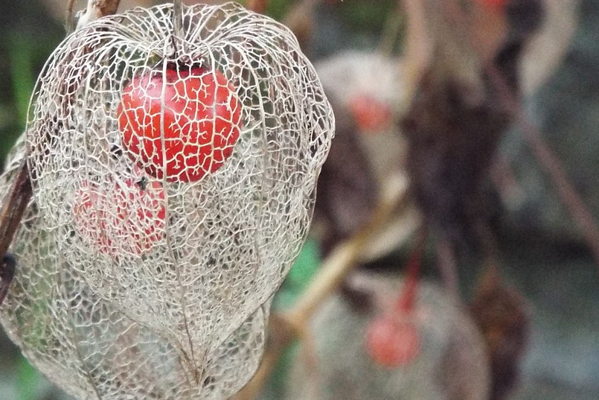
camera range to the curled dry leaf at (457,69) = 28.0 centimetres.
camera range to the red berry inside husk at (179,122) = 17.0 centimetres.
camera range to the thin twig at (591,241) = 26.5 centimetres.
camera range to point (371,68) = 31.3 centimetres.
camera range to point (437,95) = 27.3 centimetres.
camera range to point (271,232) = 17.4 centimetres.
